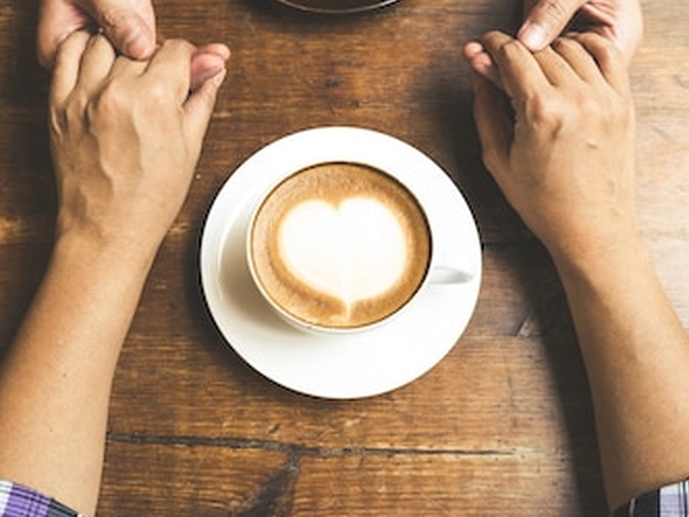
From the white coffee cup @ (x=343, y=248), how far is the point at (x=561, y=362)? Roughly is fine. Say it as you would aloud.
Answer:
fifteen centimetres
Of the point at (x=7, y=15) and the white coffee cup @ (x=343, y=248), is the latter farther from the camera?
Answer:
no
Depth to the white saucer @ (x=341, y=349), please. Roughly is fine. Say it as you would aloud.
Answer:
sixty-six centimetres
